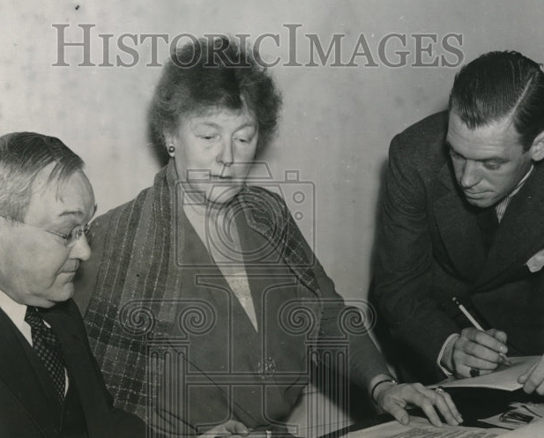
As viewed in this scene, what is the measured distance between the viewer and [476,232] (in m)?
2.18

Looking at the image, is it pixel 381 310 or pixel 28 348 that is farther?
pixel 381 310

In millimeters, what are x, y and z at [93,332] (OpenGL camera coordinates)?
(-415, -265, -1989)

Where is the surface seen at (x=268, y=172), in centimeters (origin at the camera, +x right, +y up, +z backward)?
(-1, 11, -208)

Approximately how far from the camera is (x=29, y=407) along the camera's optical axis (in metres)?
1.77

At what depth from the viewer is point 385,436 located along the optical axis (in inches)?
75.1

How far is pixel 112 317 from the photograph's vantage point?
6.59 ft

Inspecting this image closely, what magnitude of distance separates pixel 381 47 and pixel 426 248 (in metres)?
0.52

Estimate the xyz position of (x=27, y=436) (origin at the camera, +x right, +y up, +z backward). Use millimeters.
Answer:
(-506, -452, -1760)

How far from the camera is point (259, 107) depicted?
206 centimetres

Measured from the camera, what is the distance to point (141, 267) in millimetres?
2031

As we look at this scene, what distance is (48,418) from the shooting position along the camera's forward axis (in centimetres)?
181

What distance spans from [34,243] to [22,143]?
27cm

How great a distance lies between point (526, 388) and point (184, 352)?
810mm

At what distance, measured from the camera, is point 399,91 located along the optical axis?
212 cm

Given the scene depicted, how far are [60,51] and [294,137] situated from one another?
60 cm

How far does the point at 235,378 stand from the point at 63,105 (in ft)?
2.52

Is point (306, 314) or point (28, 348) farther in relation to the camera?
point (306, 314)

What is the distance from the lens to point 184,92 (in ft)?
6.66

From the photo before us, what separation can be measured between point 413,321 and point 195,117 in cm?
75
